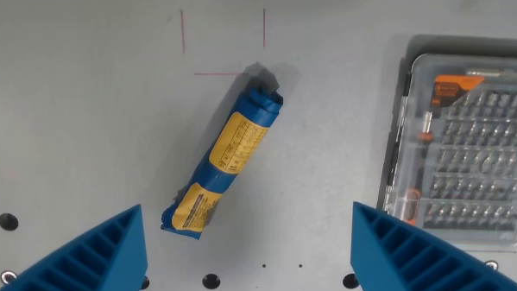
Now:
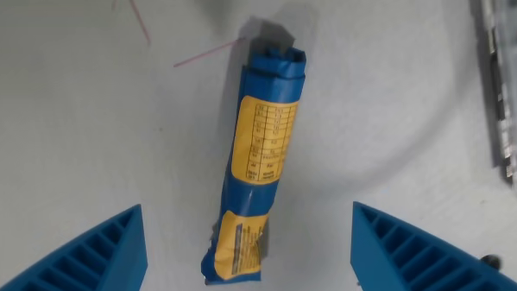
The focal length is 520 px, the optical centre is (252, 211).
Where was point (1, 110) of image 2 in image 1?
[61, 57]
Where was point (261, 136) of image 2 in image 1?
[238, 141]
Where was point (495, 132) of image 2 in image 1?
[383, 192]
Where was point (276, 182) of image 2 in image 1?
[235, 175]
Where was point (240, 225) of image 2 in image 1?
[201, 195]
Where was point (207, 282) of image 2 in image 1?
[162, 227]
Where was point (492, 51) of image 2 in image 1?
[396, 140]
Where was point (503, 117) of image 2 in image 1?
[390, 184]
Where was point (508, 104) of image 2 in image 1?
[395, 176]
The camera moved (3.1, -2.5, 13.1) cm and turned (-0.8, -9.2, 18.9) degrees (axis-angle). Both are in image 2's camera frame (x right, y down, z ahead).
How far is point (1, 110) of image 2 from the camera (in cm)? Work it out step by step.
Match in image 1: (61, 57)
Lens distortion: small
Corrected for the turn = (61, 57) rotated by (0.8, 9.2, -18.9) degrees = (111, 111)
Disparity in x = 111 - 1 = 110 px
Pixels from centre = 111 - 252 = -141 px
Depth = (focal length * move right - pixels from centre * move ahead) / disparity = (520 * 3.1 - (-141) * 13.1) / 110 = (1612 - (-1847.1)) / 110 = 3459.1 / 110 = 31.4 cm
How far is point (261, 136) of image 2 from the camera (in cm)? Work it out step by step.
Match in image 1: (238, 141)
Lens distortion: small
Corrected for the turn = (238, 141) rotated by (0.8, 9.2, -18.9) degrees = (297, 128)
Disparity in x = 297 - 261 = 36 px
Pixels from centre = 297 - 252 = 45 px
Depth = (focal length * move right - pixels from centre * move ahead) / disparity = (520 * 3.1 - 45 * 13.1) / 36 = (1612 - 589.5) / 36 = 1022.5 / 36 = 28.4 cm
